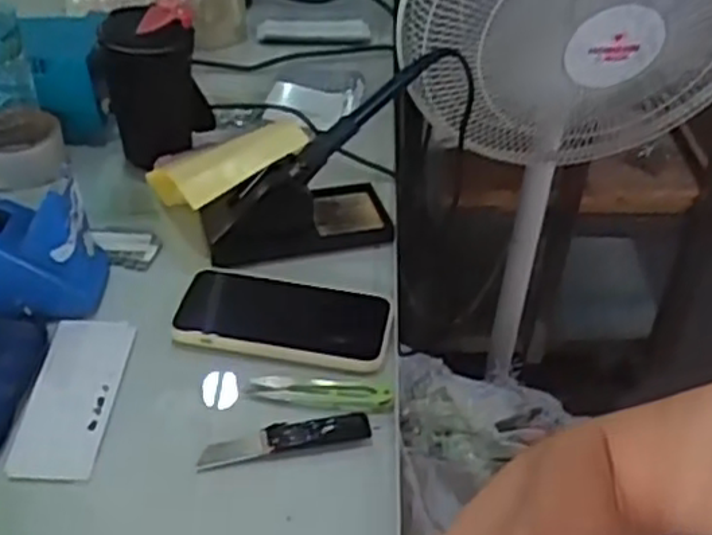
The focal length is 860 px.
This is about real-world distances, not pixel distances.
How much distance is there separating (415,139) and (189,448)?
759 millimetres

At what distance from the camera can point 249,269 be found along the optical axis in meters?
0.720

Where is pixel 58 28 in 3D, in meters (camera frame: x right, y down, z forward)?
(-0.291, -0.233, 0.844)

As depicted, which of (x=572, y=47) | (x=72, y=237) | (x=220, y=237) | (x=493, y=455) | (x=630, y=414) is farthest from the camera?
(x=493, y=455)

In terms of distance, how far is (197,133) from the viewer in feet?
2.898

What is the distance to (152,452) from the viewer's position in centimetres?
56.5

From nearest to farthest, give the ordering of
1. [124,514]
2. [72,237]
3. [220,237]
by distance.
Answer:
[124,514], [72,237], [220,237]

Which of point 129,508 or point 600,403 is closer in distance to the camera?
point 129,508

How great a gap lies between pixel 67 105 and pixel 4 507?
439mm

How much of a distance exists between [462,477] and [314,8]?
0.647 metres

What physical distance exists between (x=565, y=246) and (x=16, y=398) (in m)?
1.174

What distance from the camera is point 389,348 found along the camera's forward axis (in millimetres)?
650

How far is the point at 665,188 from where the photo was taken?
5.193 feet

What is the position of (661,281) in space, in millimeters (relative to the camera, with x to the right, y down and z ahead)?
(587, 27, 1669)

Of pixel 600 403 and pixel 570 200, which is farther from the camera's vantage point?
pixel 600 403

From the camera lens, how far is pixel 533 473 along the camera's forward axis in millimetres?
439

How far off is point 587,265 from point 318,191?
0.939 meters

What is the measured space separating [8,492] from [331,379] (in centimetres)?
22.7

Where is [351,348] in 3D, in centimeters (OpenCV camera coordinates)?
(-0.3, 6.2, 65.8)

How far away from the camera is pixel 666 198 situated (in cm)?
159.2

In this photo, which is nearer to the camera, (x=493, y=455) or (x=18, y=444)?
(x=18, y=444)

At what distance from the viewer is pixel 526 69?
1020 millimetres

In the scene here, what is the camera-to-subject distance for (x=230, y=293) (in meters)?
0.679
